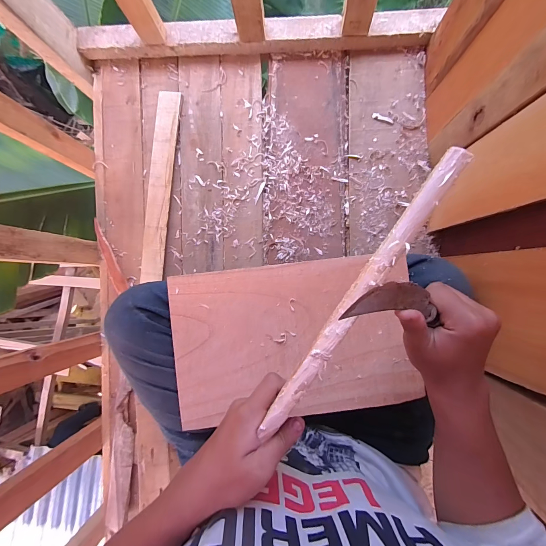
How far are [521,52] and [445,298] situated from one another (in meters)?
0.33

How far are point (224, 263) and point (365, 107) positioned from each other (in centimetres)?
43.9

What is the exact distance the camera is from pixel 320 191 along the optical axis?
2.067 ft

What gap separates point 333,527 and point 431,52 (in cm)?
76.7

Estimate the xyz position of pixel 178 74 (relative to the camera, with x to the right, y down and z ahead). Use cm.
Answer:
(-20.7, -43.2, 65.3)

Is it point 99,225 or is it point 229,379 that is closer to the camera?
point 229,379

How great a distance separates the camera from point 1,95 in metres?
0.46

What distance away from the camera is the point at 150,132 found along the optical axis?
65.9 cm

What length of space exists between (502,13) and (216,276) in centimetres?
49.9

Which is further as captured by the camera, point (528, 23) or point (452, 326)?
point (528, 23)

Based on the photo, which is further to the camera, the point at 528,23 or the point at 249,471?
the point at 528,23

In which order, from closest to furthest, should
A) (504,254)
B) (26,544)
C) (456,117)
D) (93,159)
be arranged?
(504,254)
(456,117)
(93,159)
(26,544)

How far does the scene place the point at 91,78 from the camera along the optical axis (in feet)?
2.19

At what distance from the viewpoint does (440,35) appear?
54.2cm

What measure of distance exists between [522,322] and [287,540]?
34.5 cm

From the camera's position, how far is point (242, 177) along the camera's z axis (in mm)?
642

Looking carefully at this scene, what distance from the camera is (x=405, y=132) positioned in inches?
24.13

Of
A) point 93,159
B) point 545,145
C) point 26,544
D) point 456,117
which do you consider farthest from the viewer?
point 26,544

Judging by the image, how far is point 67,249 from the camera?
1.882ft

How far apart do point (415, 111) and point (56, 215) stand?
105.1 cm

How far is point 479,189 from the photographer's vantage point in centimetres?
44.4

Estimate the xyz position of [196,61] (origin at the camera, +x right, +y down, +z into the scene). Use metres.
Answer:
(-0.167, -0.458, 0.647)

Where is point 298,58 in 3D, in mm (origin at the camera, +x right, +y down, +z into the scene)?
(54, -455, 633)
